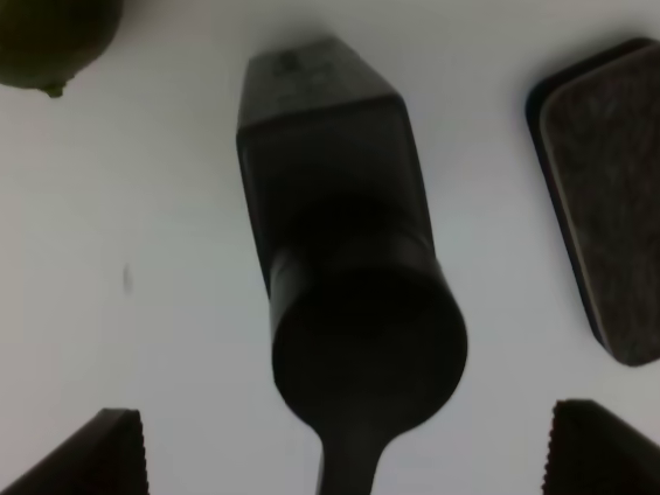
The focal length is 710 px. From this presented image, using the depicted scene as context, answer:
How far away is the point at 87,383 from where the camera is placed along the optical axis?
10.55 inches

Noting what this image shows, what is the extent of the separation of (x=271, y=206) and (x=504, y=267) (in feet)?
0.50

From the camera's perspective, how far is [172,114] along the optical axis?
23.5 cm

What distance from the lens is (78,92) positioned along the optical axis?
9.04 inches

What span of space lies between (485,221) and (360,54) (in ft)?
0.25

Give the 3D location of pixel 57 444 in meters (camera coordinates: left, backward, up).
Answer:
(0.105, -0.276, -0.076)

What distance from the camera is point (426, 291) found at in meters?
0.11

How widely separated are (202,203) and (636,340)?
16.9 cm

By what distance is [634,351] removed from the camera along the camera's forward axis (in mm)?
271

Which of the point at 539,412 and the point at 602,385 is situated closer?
the point at 539,412

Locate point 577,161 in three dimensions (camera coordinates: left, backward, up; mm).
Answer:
(-83, -240, 29)

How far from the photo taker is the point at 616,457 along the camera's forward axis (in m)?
0.10

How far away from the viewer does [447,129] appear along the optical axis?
0.811 ft

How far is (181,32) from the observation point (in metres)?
0.23

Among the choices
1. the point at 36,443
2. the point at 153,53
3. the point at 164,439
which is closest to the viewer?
the point at 164,439

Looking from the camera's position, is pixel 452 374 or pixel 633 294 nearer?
pixel 452 374

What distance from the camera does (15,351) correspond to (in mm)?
260

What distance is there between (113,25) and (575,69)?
0.15 meters

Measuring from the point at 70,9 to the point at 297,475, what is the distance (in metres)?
0.20

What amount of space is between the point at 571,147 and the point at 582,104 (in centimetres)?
1.4

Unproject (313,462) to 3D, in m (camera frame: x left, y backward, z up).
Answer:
(0.007, -0.292, -0.089)

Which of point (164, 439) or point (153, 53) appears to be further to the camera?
point (153, 53)

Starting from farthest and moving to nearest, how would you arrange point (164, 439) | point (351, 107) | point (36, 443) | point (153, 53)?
point (36, 443) > point (153, 53) > point (351, 107) > point (164, 439)
